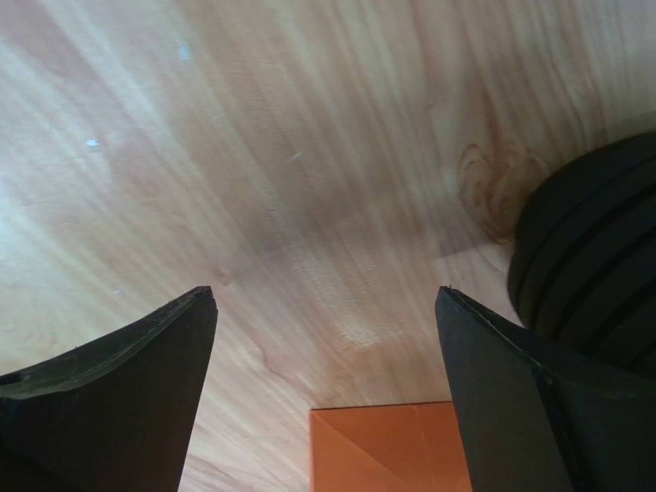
Depth to the spot at column 114, row 373, please. Measure in inches. Leave out the unit.

3.2

Quick one: depth of the spot at column 607, row 139 (inches)? Leave out the unit.

5.4

Guess how far the spot at column 193, row 178 is from the lens. Measure in inches. Leave out the unit.

5.4

How far off is the spot at column 474, row 108 from whoever took this picture (inches)? Leave out the unit.

5.0

closer to camera: the spot at column 64, row 338 or the spot at column 48, row 23?

spot at column 48, row 23

Estimate depth: the spot at column 342, row 283. Measure in inches. Leave out the unit.

6.8

Please estimate how far the spot at column 64, row 338 lies from the spot at column 607, row 139. Measure in inches. Leave out the unit.

8.5

